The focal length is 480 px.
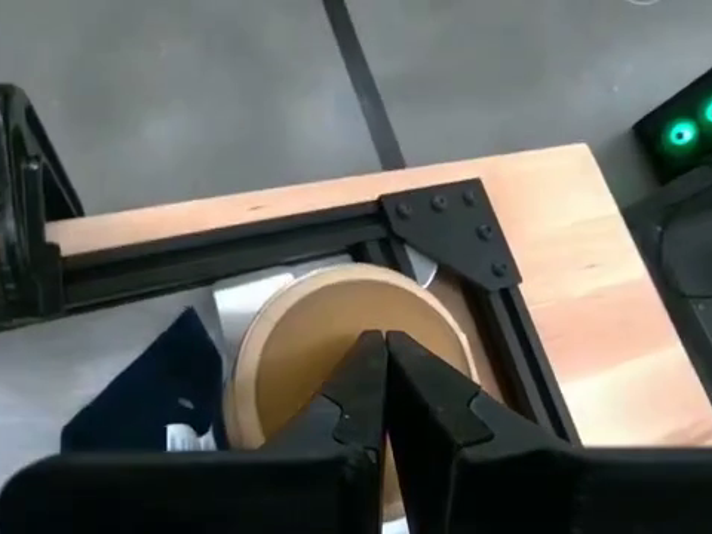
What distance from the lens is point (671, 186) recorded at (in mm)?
1341

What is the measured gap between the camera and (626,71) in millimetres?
1766

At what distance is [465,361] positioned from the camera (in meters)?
0.119

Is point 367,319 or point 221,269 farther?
point 221,269

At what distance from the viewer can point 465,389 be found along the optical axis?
76 mm

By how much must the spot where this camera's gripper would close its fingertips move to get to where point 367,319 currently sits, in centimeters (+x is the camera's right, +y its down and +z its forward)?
(-0.5, -0.6, 0.6)

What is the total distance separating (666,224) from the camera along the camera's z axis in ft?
4.857

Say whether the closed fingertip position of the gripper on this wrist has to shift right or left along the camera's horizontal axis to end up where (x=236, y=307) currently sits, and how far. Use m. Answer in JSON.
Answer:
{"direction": "left", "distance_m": 0.062}

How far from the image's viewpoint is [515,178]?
0.952ft

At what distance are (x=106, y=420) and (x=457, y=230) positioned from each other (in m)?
0.182

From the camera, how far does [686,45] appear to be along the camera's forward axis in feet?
6.354

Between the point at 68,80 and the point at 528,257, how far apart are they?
1210mm

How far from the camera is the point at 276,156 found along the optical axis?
119.8 cm

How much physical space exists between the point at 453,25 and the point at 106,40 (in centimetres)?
104.4

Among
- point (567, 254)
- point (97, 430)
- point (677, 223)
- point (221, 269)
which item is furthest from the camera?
point (677, 223)

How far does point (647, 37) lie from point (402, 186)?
2.133 m

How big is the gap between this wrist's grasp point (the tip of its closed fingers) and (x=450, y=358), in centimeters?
1.8

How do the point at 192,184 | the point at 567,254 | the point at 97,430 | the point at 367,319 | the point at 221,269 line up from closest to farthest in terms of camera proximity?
the point at 367,319
the point at 97,430
the point at 221,269
the point at 567,254
the point at 192,184

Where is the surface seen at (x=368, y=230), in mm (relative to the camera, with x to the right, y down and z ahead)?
(6, -18, 238)

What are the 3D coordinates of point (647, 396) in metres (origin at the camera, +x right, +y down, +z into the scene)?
(0.159, 0.071, 0.265)

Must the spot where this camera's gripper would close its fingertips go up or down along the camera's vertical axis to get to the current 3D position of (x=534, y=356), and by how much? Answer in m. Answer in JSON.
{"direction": "down", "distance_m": 0.025}

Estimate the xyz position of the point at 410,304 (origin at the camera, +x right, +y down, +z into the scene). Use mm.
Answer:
(13, 9, 119)

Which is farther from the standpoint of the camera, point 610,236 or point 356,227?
point 610,236

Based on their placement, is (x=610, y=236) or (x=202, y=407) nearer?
(x=202, y=407)

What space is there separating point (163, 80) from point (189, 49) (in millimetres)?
121

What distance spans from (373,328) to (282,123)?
3.941 ft

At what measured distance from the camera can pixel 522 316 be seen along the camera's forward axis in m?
0.243
